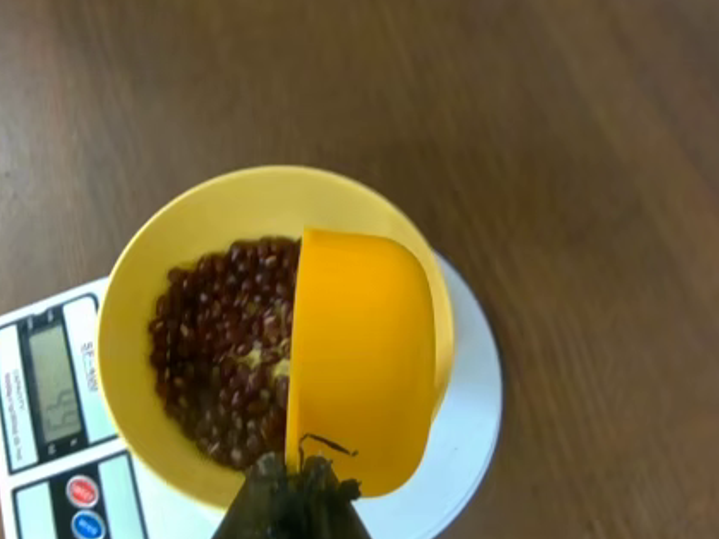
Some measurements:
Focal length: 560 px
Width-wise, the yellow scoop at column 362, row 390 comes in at 1.2 in.
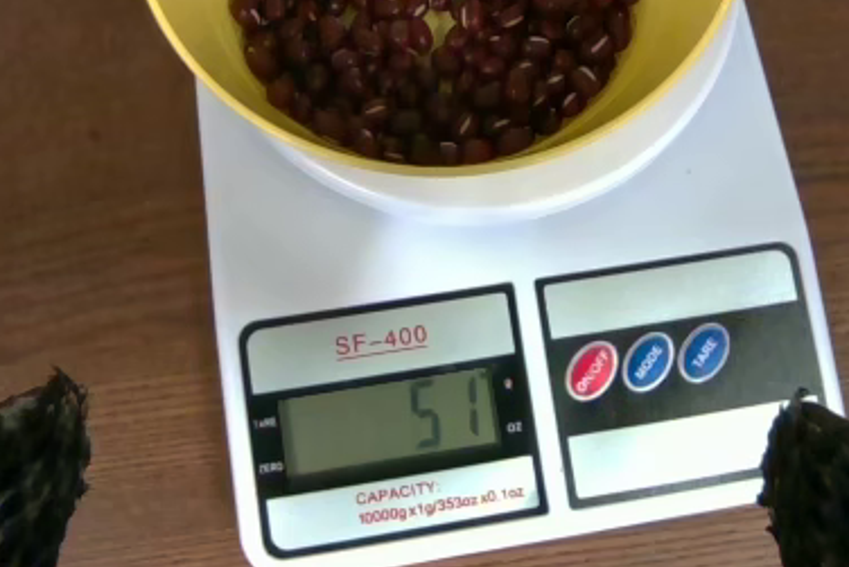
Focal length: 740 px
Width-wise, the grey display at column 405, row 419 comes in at 0.7 in.
